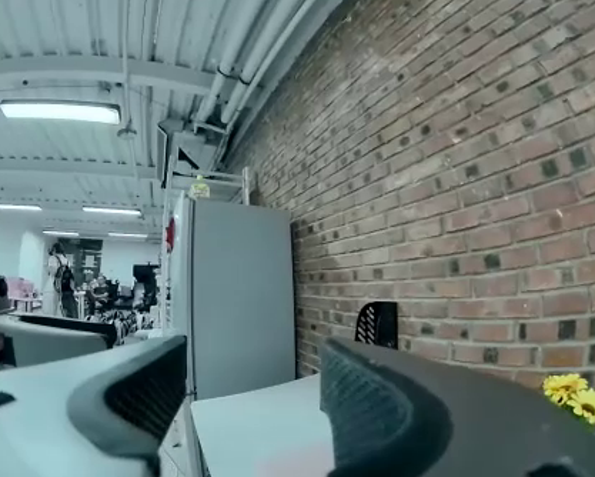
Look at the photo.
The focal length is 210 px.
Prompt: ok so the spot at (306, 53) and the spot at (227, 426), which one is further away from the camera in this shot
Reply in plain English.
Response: That would be the spot at (306, 53).

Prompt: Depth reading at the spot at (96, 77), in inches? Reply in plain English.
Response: I'd say 37 inches.

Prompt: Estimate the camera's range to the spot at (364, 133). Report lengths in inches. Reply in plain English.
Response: It's 32 inches away.

